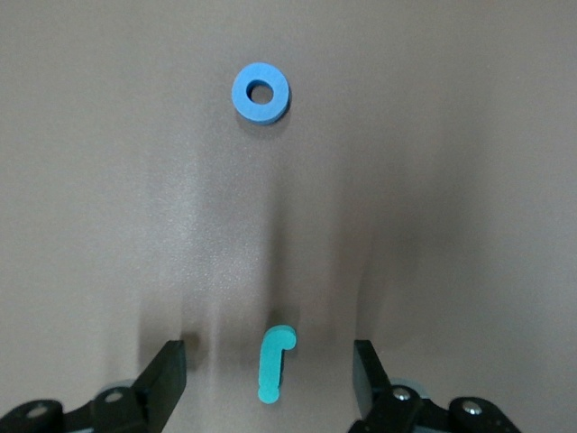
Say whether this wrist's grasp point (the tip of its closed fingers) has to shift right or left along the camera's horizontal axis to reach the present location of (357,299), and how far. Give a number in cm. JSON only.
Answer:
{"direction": "right", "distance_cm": 4.0}

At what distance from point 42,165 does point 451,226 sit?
18.8 cm

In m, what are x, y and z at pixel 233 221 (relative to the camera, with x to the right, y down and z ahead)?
(-0.026, 0.000, 0.158)

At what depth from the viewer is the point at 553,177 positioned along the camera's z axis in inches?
6.24

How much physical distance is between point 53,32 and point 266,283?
149 millimetres

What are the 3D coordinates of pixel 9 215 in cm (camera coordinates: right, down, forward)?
(-12.8, -0.2, 15.7)

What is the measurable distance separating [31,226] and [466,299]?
201mm

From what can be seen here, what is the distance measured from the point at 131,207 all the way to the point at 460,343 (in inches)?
6.39

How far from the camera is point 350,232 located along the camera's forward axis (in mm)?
158

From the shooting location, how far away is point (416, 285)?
159mm

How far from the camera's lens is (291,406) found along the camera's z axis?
159 mm

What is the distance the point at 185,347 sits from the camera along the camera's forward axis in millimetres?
158

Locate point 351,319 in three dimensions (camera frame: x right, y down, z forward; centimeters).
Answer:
(2.7, 4.5, 15.9)

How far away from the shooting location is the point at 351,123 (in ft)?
0.52

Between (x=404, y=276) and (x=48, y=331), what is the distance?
16.4 centimetres

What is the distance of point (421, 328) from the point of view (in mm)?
159

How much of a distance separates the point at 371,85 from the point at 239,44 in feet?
0.21

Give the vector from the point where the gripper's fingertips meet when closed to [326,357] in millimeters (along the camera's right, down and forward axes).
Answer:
(26, 0, -6)

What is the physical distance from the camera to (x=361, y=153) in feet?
0.52

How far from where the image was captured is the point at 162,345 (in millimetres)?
158

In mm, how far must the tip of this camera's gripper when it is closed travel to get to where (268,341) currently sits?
16

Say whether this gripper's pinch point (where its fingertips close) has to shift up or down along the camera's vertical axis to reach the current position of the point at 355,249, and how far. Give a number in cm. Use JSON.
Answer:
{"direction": "up", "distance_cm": 4.9}
